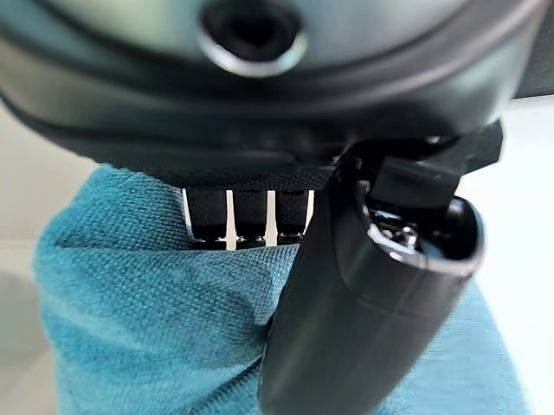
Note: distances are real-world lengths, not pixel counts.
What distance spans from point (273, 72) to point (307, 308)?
6.4cm

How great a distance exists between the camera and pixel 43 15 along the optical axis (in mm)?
39

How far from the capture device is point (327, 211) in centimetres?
7.2

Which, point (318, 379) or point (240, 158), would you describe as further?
point (318, 379)

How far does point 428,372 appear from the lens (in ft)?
0.384

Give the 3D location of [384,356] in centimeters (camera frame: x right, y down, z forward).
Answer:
(2.7, 4.0, 7.5)

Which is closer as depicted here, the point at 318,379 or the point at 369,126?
the point at 369,126

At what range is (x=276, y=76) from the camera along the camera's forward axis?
0.050 m

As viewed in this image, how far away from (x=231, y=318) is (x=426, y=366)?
9.0 cm

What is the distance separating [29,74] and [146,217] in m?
0.044

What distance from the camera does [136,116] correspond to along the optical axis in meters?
0.052

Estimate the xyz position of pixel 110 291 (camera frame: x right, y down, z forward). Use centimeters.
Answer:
(-5.2, 2.1, 7.6)

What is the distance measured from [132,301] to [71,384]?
38 millimetres

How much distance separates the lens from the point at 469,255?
64 mm

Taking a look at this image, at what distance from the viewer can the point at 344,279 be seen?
0.070 metres

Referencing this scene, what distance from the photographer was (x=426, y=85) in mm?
50

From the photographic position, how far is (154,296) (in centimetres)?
7.7

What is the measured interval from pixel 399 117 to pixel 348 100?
1.2 centimetres

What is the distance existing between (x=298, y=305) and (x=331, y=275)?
19 millimetres

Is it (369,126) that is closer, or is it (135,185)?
(369,126)

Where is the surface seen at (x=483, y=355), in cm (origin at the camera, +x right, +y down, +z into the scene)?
(9.5, 6.8, 12.8)
